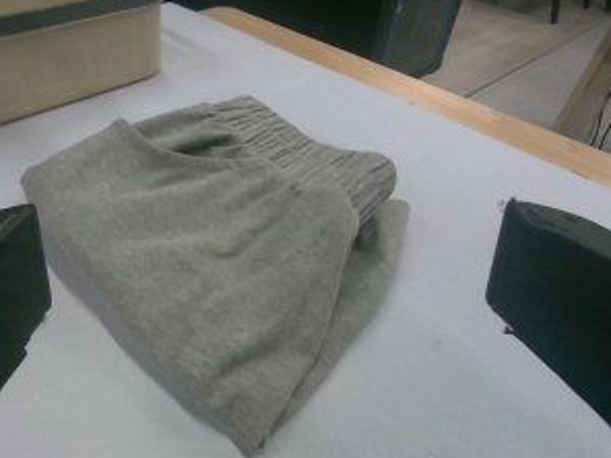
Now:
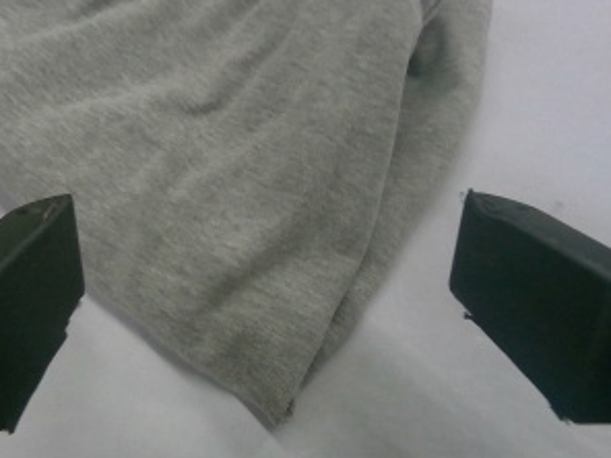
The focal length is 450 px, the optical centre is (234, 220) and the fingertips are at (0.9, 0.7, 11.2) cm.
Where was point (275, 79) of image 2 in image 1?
[272, 244]
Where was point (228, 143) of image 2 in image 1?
[239, 278]
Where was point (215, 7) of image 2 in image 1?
[239, 193]
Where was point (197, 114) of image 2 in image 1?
[221, 257]
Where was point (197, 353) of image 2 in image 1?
[209, 403]
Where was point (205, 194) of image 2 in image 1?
[223, 307]
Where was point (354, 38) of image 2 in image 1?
[319, 228]
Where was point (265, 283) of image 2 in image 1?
[254, 365]
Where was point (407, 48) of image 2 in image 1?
[348, 238]
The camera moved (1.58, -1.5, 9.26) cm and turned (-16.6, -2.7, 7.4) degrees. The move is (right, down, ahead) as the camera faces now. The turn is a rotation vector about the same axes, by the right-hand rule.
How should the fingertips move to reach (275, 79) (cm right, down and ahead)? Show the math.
In image 1: (272, 244)
Lens distortion: small
With the camera's turn undone = (272, 244) rotated by (16.6, 2.7, -7.4) degrees = (289, 105)
Parallax in y = 105 − 79 = 26 px
Pixels from centre = 105 − 220 = -115 px
Depth = (focal length × move down − pixels from centre × move ahead) / parallax = (450 × (-1.5) − (-115) × 9.26) / 26 = (-675 − (-1064.9)) / 26 = 389.9 / 26 = 15.0 cm
Right of the camera = (x − centre x) × depth / focal length = (275 − 234) × 15.0 / 450 = 1.4 cm
Down from the camera = (y − centre y) × depth / focal length = (79 − 220) × 15.0 / 450 = -4.7 cm
From the fingertips = (right, down, depth) − fingertips = (1.4, -4.7, 15.0) − (0.9, 0.7, 11.2) = (0.5, -5.4, 3.8) cm
If I closed now, would that point be between the fingertips? no
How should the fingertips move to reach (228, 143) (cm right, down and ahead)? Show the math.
In image 1: (239, 278)
Lens distortion: small
With the camera's turn undone = (239, 278) rotated by (16.6, 2.7, -7.4) degrees = (259, 144)
Parallax in x = 259 − 228 = 31 px
Pixels from centre = 259 − 234 = 25 px
Depth = (focal length × move right − pixels from centre × move ahead) / parallax = (450 × 1.58 − 25 × 9.26) / 31 = (711 − 231.5) / 31 = 479.5 / 31 = 15.5 cm
Right of the camera = (x − centre x) × depth / focal length = (228 − 234) × 15.5 / 450 = -0.2 cm
Down from the camera = (y − centre y) × depth / focal length = (143 − 220) × 15.5 / 450 = -2.7 cm
From the fingertips = (right, down, depth) − fingertips = (-0.2, -2.7, 15.5) − (0.9, 0.7, 11.2) = (-1.1, -3.4, 4.3) cm
If I closed now, would that point be between the fingertips? no
